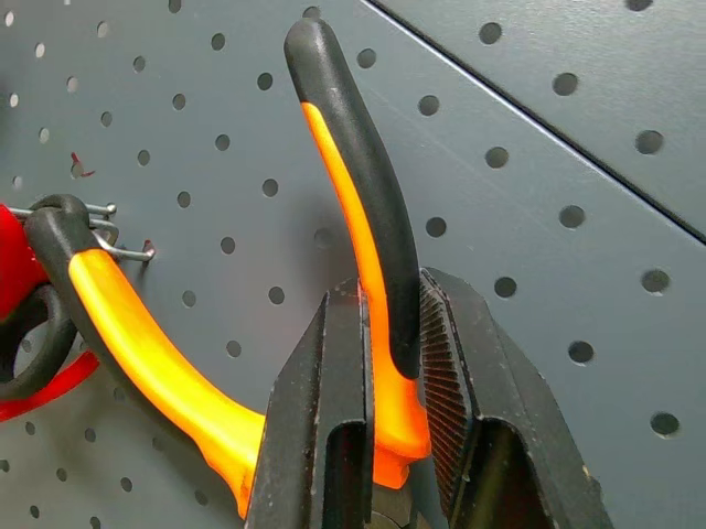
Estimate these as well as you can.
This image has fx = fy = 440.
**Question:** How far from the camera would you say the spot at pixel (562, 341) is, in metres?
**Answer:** 0.111

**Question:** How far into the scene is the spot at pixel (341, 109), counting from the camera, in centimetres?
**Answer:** 8.5

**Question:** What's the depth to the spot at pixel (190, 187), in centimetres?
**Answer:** 15.0

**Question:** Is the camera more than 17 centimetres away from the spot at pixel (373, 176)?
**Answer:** no

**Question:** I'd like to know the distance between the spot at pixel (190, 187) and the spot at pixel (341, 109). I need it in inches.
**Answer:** 3.3

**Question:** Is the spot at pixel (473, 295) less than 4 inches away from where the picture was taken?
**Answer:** yes

